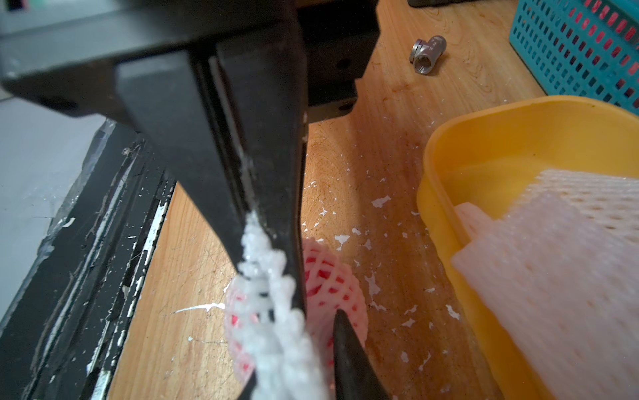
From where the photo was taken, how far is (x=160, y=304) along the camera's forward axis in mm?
204

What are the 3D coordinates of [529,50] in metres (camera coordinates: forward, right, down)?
(0.266, 0.259, -0.160)

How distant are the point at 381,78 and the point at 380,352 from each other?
28.6 centimetres

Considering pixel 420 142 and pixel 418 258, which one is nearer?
pixel 418 258

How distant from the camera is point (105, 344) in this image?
0.643ft

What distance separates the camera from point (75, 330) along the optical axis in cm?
20.5

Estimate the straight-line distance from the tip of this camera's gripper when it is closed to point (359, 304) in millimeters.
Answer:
22

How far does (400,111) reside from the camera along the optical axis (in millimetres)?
266

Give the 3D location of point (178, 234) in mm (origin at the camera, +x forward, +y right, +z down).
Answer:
(233, -140, 38)

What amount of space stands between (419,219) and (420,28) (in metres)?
0.284

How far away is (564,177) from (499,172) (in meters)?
0.045

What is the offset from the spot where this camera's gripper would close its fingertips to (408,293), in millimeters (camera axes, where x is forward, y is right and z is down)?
(85, 76, 23)

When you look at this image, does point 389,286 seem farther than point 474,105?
No

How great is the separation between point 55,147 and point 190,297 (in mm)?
322

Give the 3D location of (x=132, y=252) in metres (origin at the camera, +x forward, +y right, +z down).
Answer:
(0.233, -0.187, 0.055)

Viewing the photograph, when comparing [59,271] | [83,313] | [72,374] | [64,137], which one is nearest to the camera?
[72,374]

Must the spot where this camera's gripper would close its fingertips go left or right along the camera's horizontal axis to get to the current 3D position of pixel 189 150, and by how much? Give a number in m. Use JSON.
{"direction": "left", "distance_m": 0.032}

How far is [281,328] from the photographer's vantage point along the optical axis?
2.70 inches

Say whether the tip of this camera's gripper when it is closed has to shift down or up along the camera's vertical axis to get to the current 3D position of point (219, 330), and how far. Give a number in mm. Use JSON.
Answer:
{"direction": "down", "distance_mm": 55}

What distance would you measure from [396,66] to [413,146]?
0.126 m

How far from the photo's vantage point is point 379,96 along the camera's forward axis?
0.281 metres

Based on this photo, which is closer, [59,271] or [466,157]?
[466,157]

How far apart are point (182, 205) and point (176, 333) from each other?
0.119 m

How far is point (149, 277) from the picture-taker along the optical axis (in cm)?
21.7

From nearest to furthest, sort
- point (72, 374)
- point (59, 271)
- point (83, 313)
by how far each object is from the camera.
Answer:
point (72, 374)
point (83, 313)
point (59, 271)

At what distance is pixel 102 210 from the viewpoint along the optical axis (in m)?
0.260

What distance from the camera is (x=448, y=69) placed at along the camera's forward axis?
285mm
